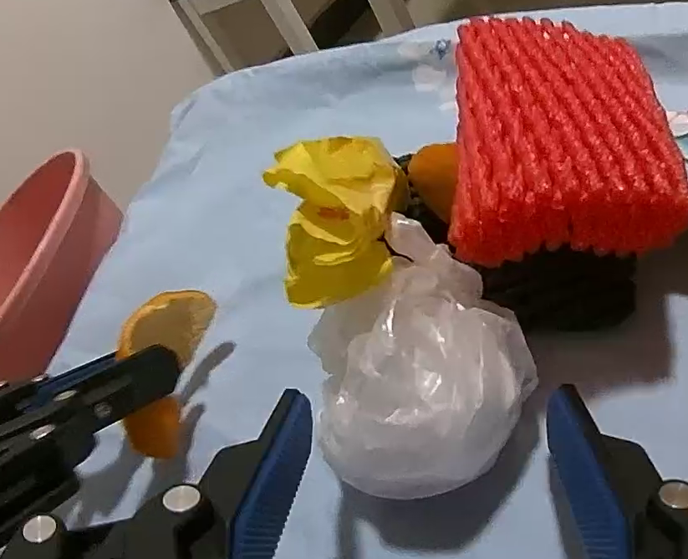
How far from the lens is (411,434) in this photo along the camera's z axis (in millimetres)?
104

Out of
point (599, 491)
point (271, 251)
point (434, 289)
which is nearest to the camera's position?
point (599, 491)

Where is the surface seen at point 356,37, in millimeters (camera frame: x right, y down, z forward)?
(17, -724, 1428)

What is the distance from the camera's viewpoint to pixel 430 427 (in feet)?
0.34

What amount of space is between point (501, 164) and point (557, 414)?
57mm

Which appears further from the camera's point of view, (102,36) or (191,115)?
(102,36)

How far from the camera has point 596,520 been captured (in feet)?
0.24

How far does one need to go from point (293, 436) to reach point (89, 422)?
77 millimetres

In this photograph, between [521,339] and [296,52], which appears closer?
[521,339]

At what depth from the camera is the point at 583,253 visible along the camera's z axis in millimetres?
141

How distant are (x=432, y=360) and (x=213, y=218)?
189 millimetres

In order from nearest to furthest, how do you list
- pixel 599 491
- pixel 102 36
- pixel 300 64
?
pixel 599 491, pixel 300 64, pixel 102 36

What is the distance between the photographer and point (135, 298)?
0.26 metres

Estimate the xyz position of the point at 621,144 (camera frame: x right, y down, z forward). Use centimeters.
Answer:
(6.3, -3.1, 10.3)

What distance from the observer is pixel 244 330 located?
21.3 centimetres

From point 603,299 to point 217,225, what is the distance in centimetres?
19.3

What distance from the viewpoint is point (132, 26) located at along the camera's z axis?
0.97 meters

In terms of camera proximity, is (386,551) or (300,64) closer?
(386,551)

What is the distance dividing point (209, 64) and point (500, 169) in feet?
4.00

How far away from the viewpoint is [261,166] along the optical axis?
27.5 centimetres

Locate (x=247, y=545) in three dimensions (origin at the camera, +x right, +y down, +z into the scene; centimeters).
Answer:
(-1.7, 4.3, 7.6)

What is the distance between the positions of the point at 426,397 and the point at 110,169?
1.08 m

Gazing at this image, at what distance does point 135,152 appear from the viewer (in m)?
1.05
